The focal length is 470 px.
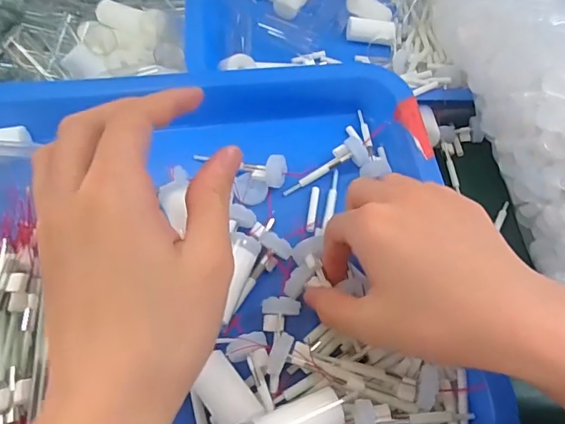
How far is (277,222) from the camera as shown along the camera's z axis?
305 mm

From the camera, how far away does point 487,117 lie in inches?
12.56

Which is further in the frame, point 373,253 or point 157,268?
point 373,253

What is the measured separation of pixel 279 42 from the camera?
0.381 metres

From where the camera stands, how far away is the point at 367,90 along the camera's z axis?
32.9 centimetres

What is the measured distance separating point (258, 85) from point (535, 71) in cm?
18.8

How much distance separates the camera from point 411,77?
0.354 metres

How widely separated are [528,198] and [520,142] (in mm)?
38

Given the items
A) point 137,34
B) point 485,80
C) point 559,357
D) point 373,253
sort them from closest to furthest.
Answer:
1. point 559,357
2. point 373,253
3. point 485,80
4. point 137,34

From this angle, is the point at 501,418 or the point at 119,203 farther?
the point at 501,418

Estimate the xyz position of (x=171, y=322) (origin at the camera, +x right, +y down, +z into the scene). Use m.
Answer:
(-0.036, 0.037, 0.168)

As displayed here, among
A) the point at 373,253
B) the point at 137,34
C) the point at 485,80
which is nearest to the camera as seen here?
the point at 373,253

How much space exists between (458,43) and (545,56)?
0.254ft

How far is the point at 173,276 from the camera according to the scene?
0.171 m

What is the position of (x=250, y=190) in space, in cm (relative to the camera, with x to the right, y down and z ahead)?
(-1.9, -1.4, 30.7)

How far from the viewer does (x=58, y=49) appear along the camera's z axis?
1.261 ft

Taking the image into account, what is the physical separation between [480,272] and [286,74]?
0.685 ft

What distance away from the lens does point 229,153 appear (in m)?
0.216

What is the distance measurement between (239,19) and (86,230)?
0.872ft

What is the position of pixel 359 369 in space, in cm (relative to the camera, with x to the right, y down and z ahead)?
(4.0, 8.1, 24.5)

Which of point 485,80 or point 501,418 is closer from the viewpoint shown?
point 501,418

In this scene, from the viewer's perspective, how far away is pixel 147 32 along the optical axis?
0.375 metres

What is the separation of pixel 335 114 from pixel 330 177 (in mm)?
57
